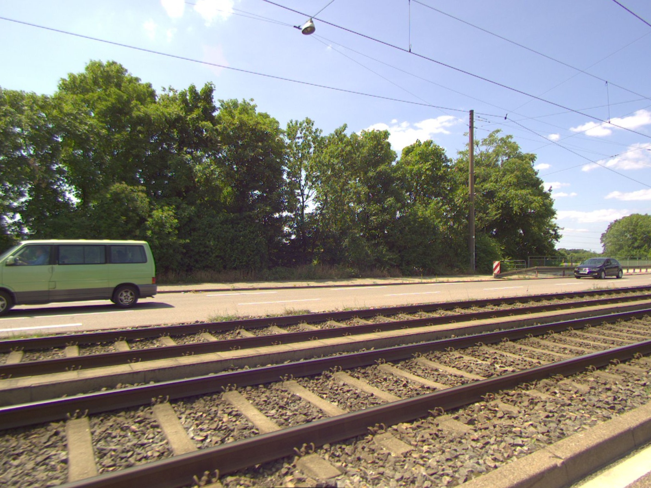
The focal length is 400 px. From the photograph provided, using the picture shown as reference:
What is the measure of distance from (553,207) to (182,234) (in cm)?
3285

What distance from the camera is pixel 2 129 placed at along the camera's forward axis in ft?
54.8

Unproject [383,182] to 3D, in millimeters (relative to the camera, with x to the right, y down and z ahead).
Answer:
(4139, -4248, 29150)

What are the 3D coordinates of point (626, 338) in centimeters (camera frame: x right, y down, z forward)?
(497, 151, 686)

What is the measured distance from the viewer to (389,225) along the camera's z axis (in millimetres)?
27675

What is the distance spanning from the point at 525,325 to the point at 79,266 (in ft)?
34.7

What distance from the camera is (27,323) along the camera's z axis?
26.3ft

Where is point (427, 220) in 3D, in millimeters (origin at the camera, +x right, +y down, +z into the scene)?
(6999, -1570, 28009)

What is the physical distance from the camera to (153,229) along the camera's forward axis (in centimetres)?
1936

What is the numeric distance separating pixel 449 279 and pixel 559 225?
23.2 meters

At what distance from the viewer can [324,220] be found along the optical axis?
2614 centimetres

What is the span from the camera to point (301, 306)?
10847mm

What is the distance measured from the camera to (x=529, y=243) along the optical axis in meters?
44.4

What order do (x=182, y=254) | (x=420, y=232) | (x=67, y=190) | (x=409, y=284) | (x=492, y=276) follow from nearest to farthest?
(x=182, y=254) → (x=409, y=284) → (x=67, y=190) → (x=492, y=276) → (x=420, y=232)

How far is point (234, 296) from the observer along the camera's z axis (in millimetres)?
13600

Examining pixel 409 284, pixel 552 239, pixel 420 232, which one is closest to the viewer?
pixel 409 284

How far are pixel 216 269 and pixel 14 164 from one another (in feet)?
33.9

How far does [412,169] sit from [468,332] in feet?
82.7

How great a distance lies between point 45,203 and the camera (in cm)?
1798

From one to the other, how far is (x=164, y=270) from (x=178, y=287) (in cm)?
64

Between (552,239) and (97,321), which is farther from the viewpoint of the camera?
(552,239)

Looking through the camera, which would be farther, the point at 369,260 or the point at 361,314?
the point at 369,260

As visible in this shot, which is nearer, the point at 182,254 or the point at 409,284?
the point at 182,254
